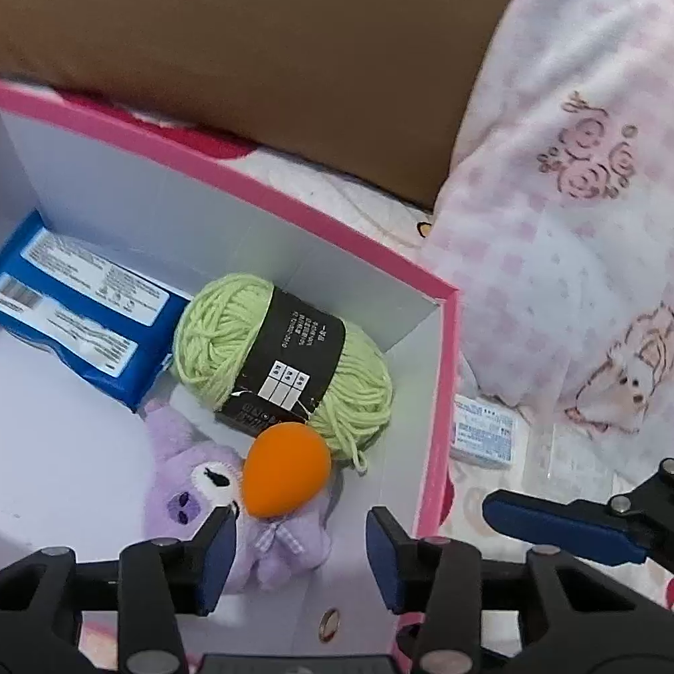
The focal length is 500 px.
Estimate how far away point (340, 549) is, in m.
0.252
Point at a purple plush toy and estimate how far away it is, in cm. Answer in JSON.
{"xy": [198, 477], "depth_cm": 23.4}
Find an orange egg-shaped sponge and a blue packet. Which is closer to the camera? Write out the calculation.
Orange egg-shaped sponge: pixel (288, 462), depth ≈ 22.9 cm
Blue packet: pixel (109, 323), depth ≈ 25.9 cm
Comparison: 22.9 < 25.9
Closer to the camera: orange egg-shaped sponge
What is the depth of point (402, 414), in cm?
25.7
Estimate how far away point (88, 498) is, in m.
0.240
